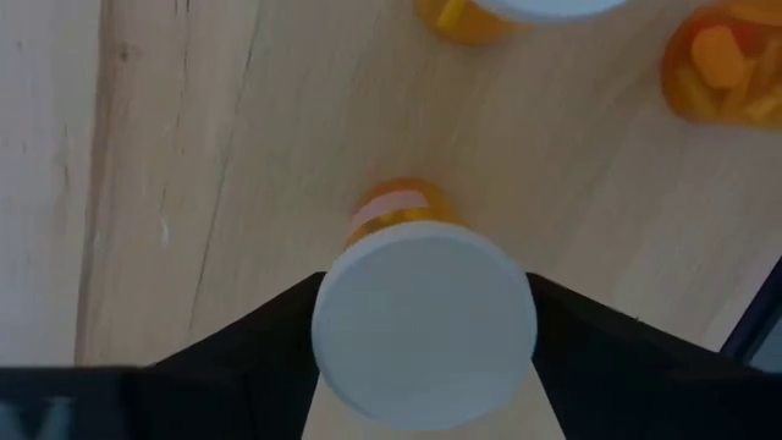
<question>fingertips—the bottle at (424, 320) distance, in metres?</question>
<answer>0.032 m from the fingertips.</answer>
